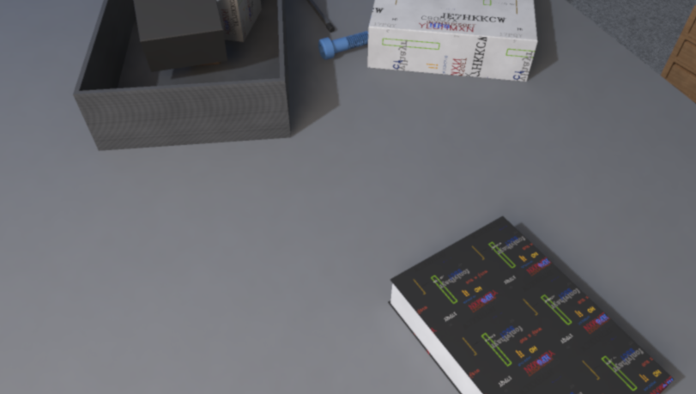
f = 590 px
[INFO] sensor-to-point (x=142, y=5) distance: 61.8 centimetres.
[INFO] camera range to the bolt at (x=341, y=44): 70.4 centimetres.
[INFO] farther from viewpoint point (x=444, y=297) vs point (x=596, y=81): Point (x=596, y=81).
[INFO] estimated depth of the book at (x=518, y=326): 43.9 centimetres.
